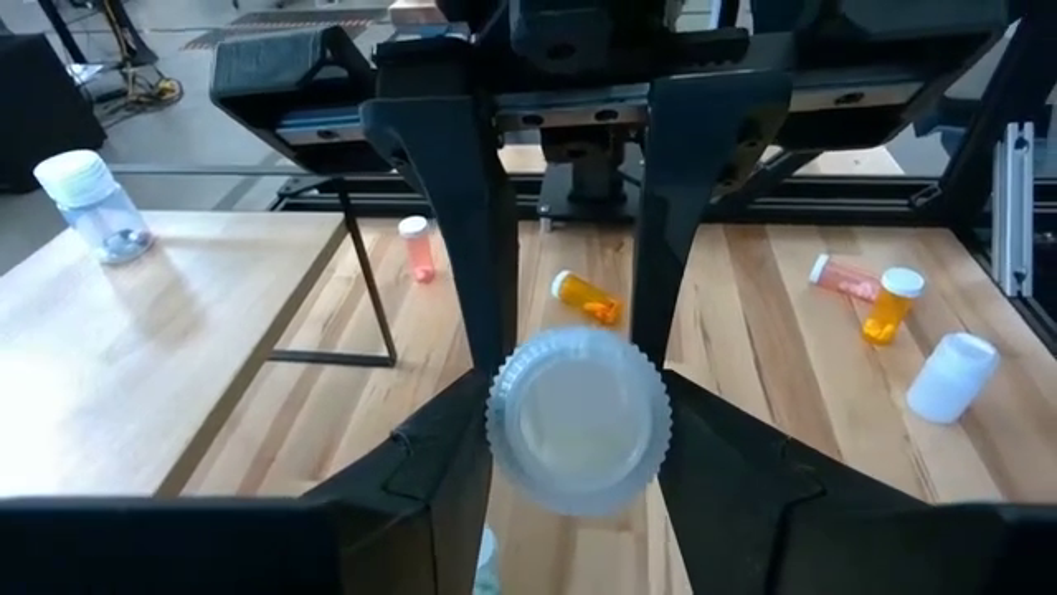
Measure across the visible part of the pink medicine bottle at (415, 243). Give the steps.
Actual size ≈ 6.7 cm
Endpoints: (412, 216), (420, 282)
Size in the image = √((420 - 412)² + (282 - 216)²) = 66 px
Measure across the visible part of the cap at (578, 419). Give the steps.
Actual size ≈ 3.2 cm
Endpoints: (578, 328), (578, 514)
Size in the image = 514 - 328 = 186 px
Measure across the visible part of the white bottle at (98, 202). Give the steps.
Actual size ≈ 3.6 cm
Endpoints: (68, 224), (120, 187)
Size in the image = √((120 - 68)² + (224 - 187)²) = 64 px
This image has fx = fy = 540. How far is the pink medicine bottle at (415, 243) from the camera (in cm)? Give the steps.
Depth = focal length × actual size / size in the image = 540 × 6.7 / 66 = 54.8 cm
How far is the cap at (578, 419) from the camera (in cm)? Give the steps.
Depth = focal length × actual size / size in the image = 540 × 3.2 / 186 = 9.3 cm
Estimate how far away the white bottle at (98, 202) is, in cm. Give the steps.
Depth = focal length × actual size / size in the image = 540 × 3.6 / 64 = 30.4 cm
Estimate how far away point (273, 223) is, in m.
0.36
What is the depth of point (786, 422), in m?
0.39
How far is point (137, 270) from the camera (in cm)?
32.6
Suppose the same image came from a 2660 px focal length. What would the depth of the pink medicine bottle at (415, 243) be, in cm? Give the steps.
Depth = focal length × actual size / size in the image = 2660 × 6.7 / 66 = 270.0 cm
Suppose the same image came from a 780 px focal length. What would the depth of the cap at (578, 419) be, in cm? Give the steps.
Depth = focal length × actual size / size in the image = 780 × 3.2 / 186 = 13.4 cm
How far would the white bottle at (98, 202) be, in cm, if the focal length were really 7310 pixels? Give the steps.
Depth = focal length × actual size / size in the image = 7310 × 3.6 / 64 = 411.2 cm
